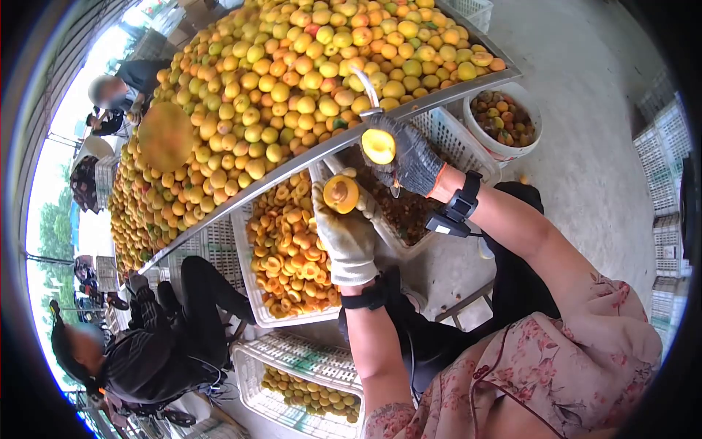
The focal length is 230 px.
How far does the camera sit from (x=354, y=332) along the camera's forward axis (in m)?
0.30

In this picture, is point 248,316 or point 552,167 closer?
point 552,167

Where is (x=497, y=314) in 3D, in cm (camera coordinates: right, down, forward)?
(33.2, 24.7, 40.7)

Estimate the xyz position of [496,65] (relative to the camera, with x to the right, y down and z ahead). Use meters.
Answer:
(0.304, -0.311, 0.340)

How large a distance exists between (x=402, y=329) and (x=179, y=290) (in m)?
1.05

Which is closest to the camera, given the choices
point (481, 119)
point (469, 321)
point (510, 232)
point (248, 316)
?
point (510, 232)

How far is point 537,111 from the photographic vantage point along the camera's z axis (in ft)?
1.53

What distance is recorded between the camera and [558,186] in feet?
1.97

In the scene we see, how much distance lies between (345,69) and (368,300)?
447 millimetres

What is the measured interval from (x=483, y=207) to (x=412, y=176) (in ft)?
0.34

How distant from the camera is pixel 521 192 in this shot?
0.34 meters

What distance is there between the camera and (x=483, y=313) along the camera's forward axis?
0.66 metres

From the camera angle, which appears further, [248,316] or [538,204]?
[248,316]

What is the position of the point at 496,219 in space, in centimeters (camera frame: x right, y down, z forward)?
(19.0, 1.4, 26.1)

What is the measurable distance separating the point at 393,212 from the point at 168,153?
74.9 cm

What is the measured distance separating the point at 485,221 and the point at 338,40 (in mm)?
443

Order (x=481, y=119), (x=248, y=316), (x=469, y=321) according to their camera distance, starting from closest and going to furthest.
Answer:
1. (x=481, y=119)
2. (x=469, y=321)
3. (x=248, y=316)

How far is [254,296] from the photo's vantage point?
0.65 meters

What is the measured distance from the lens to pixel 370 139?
286 millimetres

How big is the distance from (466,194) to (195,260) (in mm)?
836

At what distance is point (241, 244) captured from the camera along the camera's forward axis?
2.243ft

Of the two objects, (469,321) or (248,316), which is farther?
(248,316)

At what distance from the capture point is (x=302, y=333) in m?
0.85
